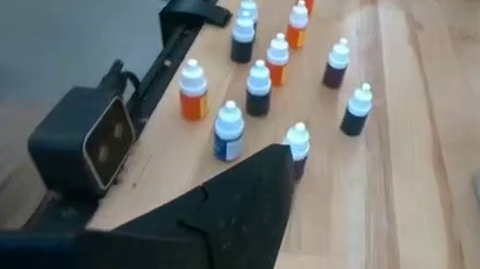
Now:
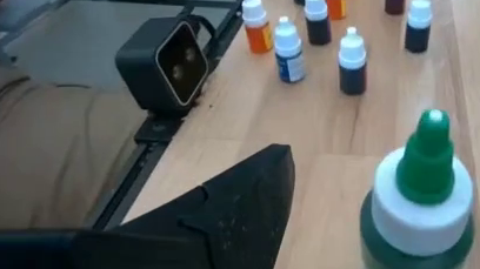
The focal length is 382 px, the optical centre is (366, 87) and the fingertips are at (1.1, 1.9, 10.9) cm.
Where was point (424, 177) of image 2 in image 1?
out of view
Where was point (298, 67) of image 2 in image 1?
[236, 147]
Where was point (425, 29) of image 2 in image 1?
[363, 117]
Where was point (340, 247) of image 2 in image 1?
out of view
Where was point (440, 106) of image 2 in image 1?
[371, 198]
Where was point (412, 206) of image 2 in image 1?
out of view
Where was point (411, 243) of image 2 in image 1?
out of view
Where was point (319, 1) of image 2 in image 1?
[264, 78]
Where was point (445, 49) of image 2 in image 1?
[377, 134]
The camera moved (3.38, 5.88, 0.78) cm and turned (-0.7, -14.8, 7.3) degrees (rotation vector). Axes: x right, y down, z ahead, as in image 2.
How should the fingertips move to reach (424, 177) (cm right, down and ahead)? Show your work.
In image 1: out of view, so can't triangulate
Estimated depth ≈ 9.1 cm
Right of the camera = (x − centre x) × depth ÷ focal length = (424 − 366) × 9.1 ÷ 382 = 1.4 cm
Down from the camera = (y − centre y) × depth ÷ focal length = (177 − 87) × 9.1 ÷ 382 = 2.1 cm
Offset = (right, down, depth) − fingertips = (1.4, 2.1, 9.1) − (1.1, 1.9, 10.9) = (0.3, 0.2, -1.8) cm
Between the fingers? yes
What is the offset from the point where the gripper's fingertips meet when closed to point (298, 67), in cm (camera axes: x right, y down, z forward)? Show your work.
In image 1: (236, 147)
Lens distortion: small
Corrected for the turn = (236, 147) rotated by (0.7, 14.8, -7.3) degrees = (347, 149)
Shift in y = 149 − 67 = 82 px
Pixels from centre = 149 − 87 = 62 px
Depth = (focal length × move down − pixels from centre × move ahead) ÷ shift = (382 × 5.88 − 62 × 0.78) ÷ 82 = (2246.16 − 48.36) ÷ 82 = 2197.8 ÷ 82 = 26.8 cm
Right of the camera = (x − centre x) × depth ÷ focal length = (298 − 366) × 26.8 ÷ 382 = -4.8 cm
Down from the camera = (y − centre y) × depth ÷ focal length = (67 − 87) × 26.8 ÷ 382 = -1.4 cm
Offset = (right, down, depth) − fingertips = (-4.8, -1.4, 26.8) − (1.1, 1.9, 10.9) = (-5.9, -3.3, 15.9) cm
Between the fingers? no
